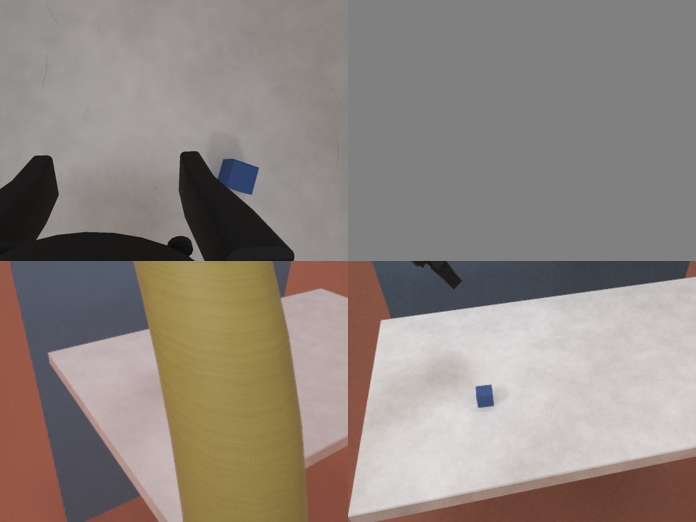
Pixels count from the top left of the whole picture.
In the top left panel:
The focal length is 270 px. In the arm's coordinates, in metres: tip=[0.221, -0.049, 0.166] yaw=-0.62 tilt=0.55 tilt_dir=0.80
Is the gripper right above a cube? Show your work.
Cube: pixel (238, 176)
Spot straight below the gripper: (117, 168)
Error right in the picture ~ 0.122 m
Error up in the picture ~ -0.010 m
Picture right, in the arm's axes = (cos(yaw), sin(yaw)) = (cos(-0.62), sin(-0.62)) = (0.814, -0.581)
Picture up, in the arm's axes = (-sin(yaw), cos(yaw)) = (0.581, 0.814)
Move = error right * picture right + error up * picture up = 0.122 * (0.814, -0.581) + (-0.010) * (0.581, 0.814) = (0.093, -0.079) m
Goal = tip + move = (0.221, -0.049) + (0.093, -0.079) = (0.314, -0.128) m
Distance to move = sqrt(0.093**2 + (-0.079)**2) = 0.122 m
Lined up (within 0.02 m)? 0.122 >= 0.02, so no
